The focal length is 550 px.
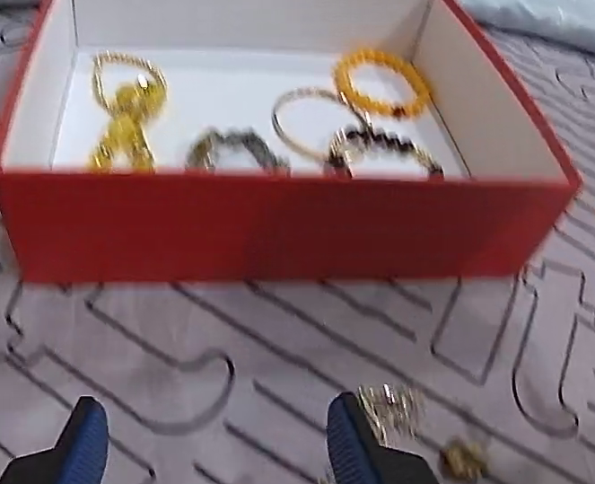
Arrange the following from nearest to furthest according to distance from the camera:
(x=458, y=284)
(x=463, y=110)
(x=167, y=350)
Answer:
(x=167, y=350), (x=458, y=284), (x=463, y=110)

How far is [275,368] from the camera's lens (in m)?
0.204

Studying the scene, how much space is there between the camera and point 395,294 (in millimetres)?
236

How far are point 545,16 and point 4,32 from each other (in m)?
0.433

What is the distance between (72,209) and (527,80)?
1.137 ft

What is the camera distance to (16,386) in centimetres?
17.6

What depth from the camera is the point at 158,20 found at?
12.03 inches

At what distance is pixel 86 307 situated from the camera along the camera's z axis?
20.4 cm

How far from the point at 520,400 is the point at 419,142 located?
0.154 m

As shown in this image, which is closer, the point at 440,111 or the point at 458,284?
the point at 458,284

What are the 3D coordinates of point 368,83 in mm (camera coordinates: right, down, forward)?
(46, -99, 335)

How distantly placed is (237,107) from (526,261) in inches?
6.69

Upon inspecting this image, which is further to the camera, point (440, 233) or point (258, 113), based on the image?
point (258, 113)

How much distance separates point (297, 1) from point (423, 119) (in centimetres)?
10.3

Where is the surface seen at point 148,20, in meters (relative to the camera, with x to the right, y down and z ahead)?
(-0.086, -0.134, 0.304)

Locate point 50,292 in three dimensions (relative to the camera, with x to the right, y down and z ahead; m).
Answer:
(-0.098, 0.020, 0.204)

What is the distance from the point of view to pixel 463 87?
30.1 centimetres

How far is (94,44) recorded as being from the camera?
30.8 cm

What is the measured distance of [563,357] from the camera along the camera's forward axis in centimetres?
23.4

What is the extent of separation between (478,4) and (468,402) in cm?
33.1

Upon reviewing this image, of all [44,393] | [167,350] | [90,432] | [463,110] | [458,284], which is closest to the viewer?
[90,432]

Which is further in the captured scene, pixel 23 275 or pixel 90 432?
pixel 23 275

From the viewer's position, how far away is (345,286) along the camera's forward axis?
9.17 inches
